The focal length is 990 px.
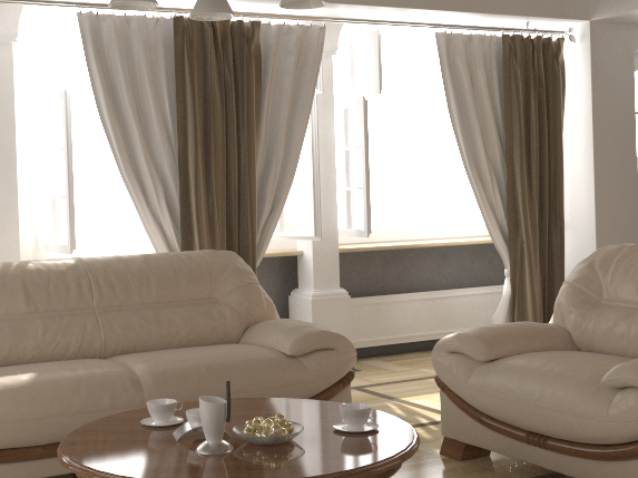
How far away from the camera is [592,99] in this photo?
6.96 m

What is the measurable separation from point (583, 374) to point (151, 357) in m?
1.78

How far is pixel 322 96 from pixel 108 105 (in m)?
1.65

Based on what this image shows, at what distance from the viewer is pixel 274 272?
6727mm

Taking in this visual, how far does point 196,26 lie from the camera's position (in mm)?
5538

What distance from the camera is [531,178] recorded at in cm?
678

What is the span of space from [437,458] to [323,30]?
2819mm

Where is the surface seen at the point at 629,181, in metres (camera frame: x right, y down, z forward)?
(2.17, -0.41, 7.15)

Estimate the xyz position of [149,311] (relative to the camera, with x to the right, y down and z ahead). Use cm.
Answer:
(-80, 34, 464)

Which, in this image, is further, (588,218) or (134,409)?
(588,218)

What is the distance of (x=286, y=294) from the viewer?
678 centimetres

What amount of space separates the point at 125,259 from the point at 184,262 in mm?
295

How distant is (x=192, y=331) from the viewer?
4.69 meters

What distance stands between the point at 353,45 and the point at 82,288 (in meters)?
2.99

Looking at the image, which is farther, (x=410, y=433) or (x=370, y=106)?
(x=370, y=106)

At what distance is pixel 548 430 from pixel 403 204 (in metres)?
3.74

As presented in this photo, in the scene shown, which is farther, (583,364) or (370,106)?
(370,106)

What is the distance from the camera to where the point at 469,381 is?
4.21m

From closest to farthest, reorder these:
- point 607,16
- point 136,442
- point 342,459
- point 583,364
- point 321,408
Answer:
point 342,459 < point 136,442 < point 321,408 < point 583,364 < point 607,16

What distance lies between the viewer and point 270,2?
227 inches

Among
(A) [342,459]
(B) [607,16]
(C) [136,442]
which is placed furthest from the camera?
(B) [607,16]

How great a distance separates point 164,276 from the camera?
4757 millimetres

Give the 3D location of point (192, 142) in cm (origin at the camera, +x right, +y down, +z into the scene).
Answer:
(-71, -54, 548)
